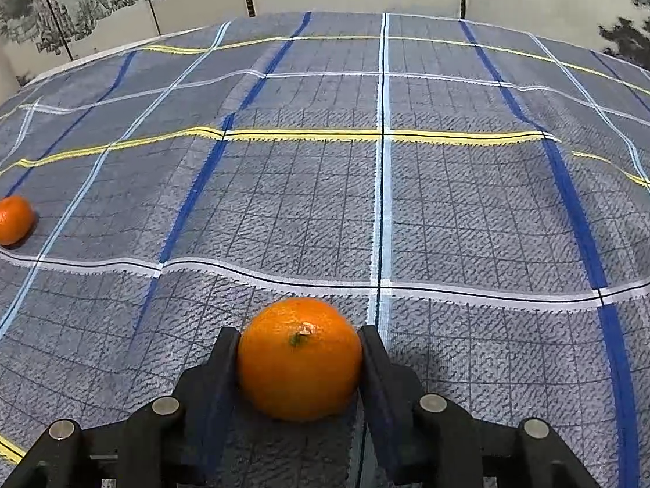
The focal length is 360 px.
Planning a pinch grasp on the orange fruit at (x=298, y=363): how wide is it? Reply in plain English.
The estimated width of the orange fruit at (x=298, y=363) is 4 centimeters.
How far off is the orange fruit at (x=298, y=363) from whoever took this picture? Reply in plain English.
In this image, the depth of the orange fruit at (x=298, y=363) is roughly 9 centimeters.
